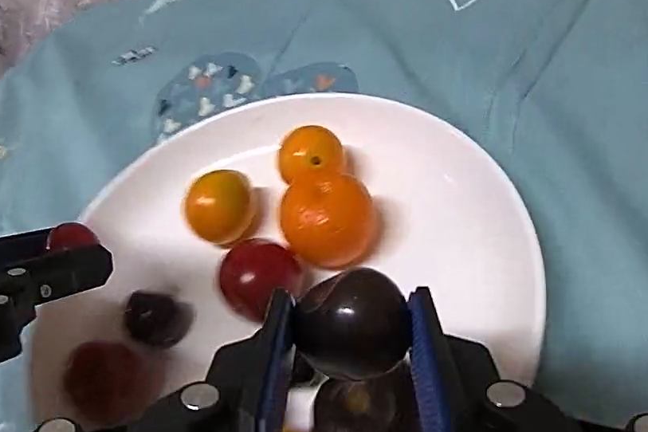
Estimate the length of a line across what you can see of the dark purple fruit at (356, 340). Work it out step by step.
Real span ≈ 2.7 cm
Opposite edges: (338, 274), (367, 378)
Apparent span = sqrt((367 - 338)^2 + (378 - 274)^2) = 108 px
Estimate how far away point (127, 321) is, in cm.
21.7
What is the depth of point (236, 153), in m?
0.29
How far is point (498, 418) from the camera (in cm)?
6.8
